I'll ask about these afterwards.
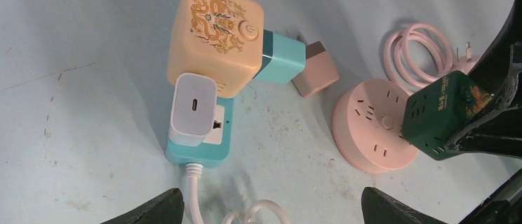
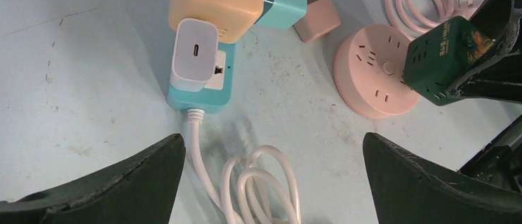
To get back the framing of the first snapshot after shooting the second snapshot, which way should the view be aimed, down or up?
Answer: up
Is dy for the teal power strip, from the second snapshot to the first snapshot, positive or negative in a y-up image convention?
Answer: negative
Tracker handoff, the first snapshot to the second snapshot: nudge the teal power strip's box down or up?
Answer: up
